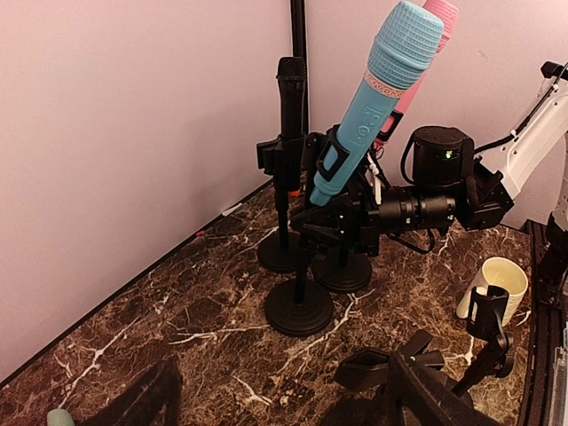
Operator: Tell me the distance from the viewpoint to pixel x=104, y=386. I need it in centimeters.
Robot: I'd say 36.9 centimetres.
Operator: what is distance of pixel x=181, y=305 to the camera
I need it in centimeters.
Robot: 50.9 centimetres from the camera.
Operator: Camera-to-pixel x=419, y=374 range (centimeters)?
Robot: That's 7.3 centimetres.
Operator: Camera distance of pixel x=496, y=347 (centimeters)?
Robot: Maybe 20.7 centimetres.
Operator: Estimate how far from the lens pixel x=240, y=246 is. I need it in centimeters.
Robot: That's 63.9 centimetres.
